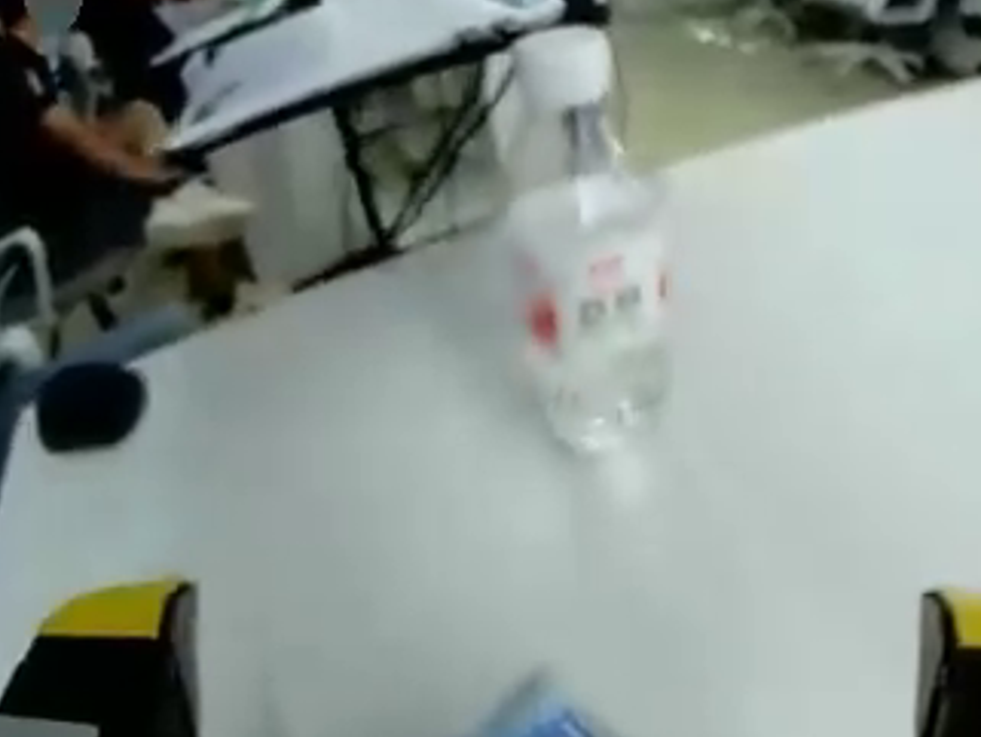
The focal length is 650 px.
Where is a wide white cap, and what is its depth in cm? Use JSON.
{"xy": [563, 62], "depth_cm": 19.1}
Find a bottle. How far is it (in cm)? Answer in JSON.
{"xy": [585, 221], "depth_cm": 21.4}
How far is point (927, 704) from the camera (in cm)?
7.9
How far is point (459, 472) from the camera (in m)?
0.290
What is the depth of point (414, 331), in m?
0.381
